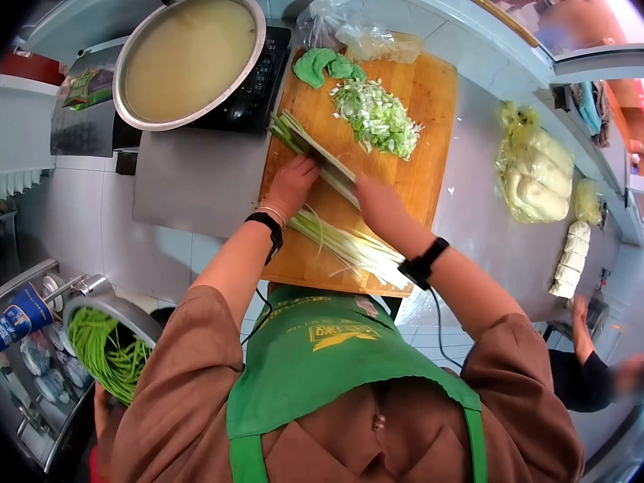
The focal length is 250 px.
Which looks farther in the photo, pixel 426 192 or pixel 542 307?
pixel 542 307

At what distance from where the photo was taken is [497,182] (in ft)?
2.06

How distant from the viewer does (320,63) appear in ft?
1.45

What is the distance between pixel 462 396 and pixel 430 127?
1.913 ft

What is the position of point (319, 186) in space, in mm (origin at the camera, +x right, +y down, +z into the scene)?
(-7, -123, 540)

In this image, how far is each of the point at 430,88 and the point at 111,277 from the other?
2.00 m

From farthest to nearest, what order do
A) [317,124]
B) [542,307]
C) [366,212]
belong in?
[542,307] → [317,124] → [366,212]

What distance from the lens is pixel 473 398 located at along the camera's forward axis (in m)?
0.17

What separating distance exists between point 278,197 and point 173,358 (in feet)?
1.15

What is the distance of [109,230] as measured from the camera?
3.847ft

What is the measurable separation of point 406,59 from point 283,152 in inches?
15.36

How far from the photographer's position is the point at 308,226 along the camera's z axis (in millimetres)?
555

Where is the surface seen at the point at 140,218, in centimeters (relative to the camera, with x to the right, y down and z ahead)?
(-51.0, -6.3, 55.6)

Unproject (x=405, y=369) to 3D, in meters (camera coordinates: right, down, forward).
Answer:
(0.065, 0.102, 0.170)

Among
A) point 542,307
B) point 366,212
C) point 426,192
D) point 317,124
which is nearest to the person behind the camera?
point 366,212

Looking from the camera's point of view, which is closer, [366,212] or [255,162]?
[366,212]

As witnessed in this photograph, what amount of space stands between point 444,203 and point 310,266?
0.42 m

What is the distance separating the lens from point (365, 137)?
1.713ft

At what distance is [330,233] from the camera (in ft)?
1.87

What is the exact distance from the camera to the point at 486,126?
2.240 ft

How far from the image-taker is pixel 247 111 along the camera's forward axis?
46.1 centimetres

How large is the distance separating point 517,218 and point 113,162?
82.56 inches

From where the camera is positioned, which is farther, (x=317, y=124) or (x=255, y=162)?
(x=255, y=162)
